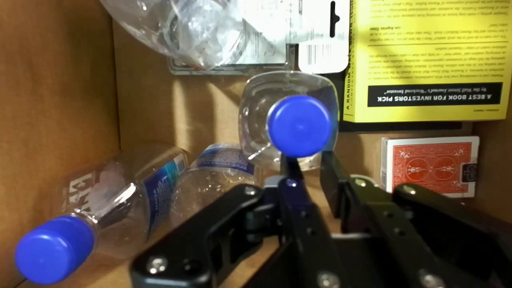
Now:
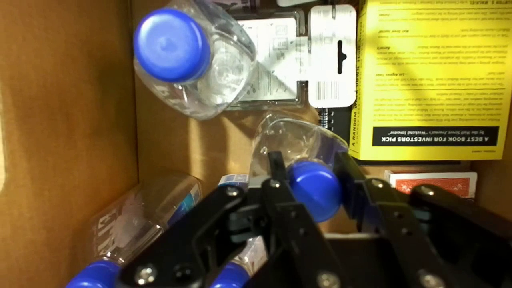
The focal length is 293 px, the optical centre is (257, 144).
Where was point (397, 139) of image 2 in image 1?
[393, 98]
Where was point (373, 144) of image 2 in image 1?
[369, 104]
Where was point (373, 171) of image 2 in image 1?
[368, 140]
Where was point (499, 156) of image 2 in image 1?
[502, 115]
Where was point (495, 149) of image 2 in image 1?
[498, 107]
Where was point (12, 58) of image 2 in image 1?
out of view
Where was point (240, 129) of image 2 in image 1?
[227, 96]
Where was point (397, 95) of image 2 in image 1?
[393, 50]
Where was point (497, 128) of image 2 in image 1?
[500, 84]
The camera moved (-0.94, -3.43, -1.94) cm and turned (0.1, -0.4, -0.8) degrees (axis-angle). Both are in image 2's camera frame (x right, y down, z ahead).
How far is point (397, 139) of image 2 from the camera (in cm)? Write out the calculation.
Same point in image 1: (393, 98)
Lens distortion: small
Without the rotation = (393, 98) rotated by (-0.1, 0.4, 0.8) degrees = (396, 100)
Parallax in y = 100 - 139 = -39 px
Pixels from centre = 100 - 144 = -44 px
Depth = (focal length * move down - pixels from centre * move ahead) / parallax = (293 * (-3.43) - (-44) * (-1.94)) / (-39) = (-1004.99 - 85.36) / (-39) = -1090.35 / (-39) = 28.0 cm
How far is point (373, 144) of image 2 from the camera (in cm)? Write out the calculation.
Same point in image 1: (369, 104)
Lens distortion: small
Without the rotation = (369, 104) rotated by (-0.1, 0.4, 0.8) degrees = (372, 106)
Parallax in y = 106 - 144 = -38 px
Pixels from centre = 106 - 144 = -38 px
Depth = (focal length * move down - pixels from centre * move ahead) / parallax = (293 * (-3.43) - (-38) * (-1.94)) / (-38) = (-1004.99 - 73.72) / (-38) = -1078.71 / (-38) = 28.4 cm
